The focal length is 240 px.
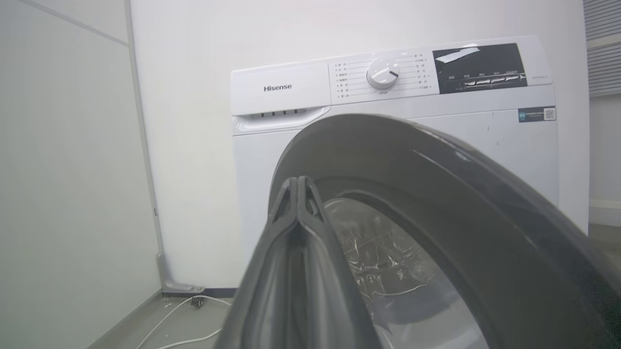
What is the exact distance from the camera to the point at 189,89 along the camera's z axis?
1.116 metres

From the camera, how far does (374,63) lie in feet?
1.451

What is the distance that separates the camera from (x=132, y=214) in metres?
1.059

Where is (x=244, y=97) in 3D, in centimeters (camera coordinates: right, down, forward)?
(-12.8, -14.1, 48.0)

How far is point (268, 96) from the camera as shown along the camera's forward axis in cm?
47.4

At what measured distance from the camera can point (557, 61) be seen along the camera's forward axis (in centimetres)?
88.8

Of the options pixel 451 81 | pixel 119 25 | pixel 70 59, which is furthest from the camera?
pixel 119 25

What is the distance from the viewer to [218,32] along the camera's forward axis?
108.2cm

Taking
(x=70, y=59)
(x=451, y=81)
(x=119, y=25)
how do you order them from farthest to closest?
(x=119, y=25) → (x=70, y=59) → (x=451, y=81)

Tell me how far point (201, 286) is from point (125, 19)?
1.365 metres

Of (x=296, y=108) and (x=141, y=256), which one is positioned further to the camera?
(x=141, y=256)

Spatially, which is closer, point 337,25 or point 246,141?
point 246,141

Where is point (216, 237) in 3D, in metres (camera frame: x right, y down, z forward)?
(-0.456, 0.350, 1.174)

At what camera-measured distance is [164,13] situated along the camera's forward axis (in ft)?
3.708

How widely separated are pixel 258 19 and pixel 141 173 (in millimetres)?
900

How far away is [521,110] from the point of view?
413 mm

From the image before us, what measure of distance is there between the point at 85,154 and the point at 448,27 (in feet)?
4.908

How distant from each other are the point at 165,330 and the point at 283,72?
3.845ft

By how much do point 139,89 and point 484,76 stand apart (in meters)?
1.379

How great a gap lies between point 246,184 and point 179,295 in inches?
43.27

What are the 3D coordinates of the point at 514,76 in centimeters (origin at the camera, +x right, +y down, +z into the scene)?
(37.5, -16.6, 41.8)

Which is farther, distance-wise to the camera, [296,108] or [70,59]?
[70,59]

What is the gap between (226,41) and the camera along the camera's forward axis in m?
1.077
